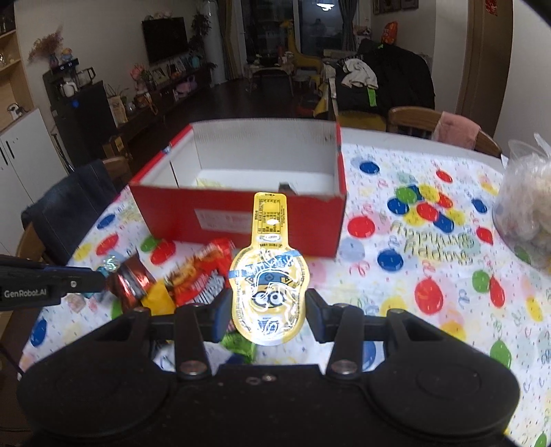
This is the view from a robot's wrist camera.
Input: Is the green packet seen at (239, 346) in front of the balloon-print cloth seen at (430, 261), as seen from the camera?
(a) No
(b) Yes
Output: (b)
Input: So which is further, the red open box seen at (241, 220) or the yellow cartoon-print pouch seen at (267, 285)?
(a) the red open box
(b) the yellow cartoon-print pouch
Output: (a)
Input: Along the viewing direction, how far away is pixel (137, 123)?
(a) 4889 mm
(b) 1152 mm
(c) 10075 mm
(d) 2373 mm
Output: (d)
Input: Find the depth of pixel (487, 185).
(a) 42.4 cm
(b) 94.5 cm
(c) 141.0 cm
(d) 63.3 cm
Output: (a)
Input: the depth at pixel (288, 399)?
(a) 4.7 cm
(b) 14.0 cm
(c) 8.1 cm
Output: (a)
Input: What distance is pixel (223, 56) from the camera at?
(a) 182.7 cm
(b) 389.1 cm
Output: (b)
